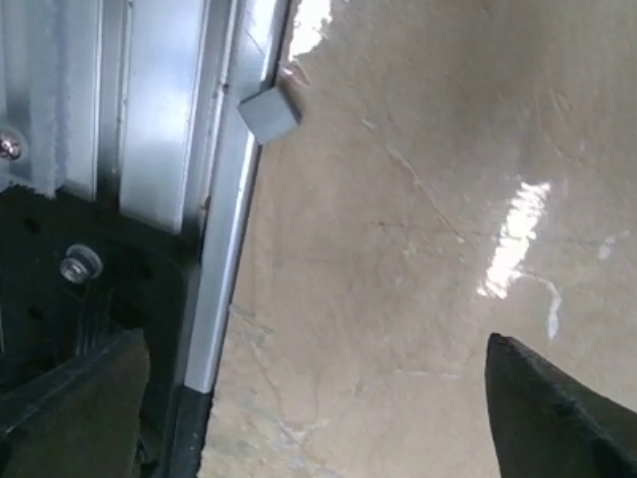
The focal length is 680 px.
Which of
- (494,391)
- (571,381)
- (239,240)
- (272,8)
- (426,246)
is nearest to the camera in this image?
(571,381)

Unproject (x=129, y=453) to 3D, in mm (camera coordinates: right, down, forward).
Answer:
(-38, 44, 141)

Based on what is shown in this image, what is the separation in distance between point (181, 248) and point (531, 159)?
0.368 ft

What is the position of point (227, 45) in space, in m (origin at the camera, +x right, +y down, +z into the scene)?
(-0.023, -0.050, 0.179)

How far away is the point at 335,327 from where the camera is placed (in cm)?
22.3

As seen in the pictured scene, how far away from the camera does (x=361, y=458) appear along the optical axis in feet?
0.831

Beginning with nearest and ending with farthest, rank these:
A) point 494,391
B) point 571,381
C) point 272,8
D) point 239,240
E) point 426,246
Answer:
1. point 571,381
2. point 494,391
3. point 272,8
4. point 426,246
5. point 239,240

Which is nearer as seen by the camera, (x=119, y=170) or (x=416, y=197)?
(x=416, y=197)

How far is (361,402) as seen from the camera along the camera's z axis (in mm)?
238

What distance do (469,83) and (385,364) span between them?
9.9 cm

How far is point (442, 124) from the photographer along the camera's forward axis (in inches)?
6.86

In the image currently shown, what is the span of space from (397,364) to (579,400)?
0.122 m

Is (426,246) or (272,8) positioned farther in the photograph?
(426,246)

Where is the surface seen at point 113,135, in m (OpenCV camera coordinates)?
(-0.061, -0.031, 0.206)

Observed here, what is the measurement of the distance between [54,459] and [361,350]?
13.3cm

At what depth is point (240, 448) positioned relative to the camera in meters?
0.273

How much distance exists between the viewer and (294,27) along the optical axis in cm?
17.4

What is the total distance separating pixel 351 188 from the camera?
19.3 centimetres

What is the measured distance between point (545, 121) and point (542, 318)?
0.061 metres

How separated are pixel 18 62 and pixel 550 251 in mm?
160

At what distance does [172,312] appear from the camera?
0.752ft

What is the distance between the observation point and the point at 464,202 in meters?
0.184

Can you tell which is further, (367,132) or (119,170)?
(119,170)
